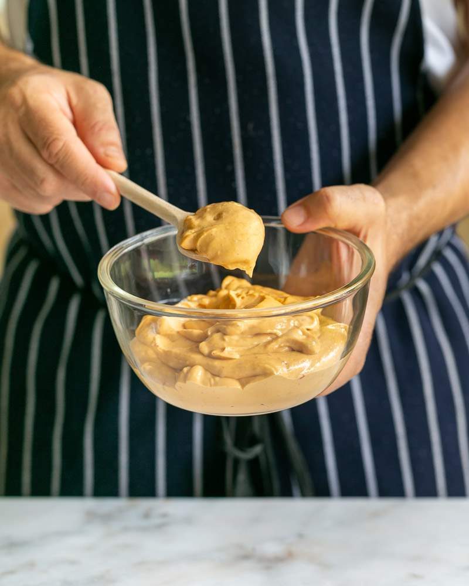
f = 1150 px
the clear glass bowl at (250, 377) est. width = 15.8 cm.
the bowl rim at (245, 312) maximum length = 16.9 cm.
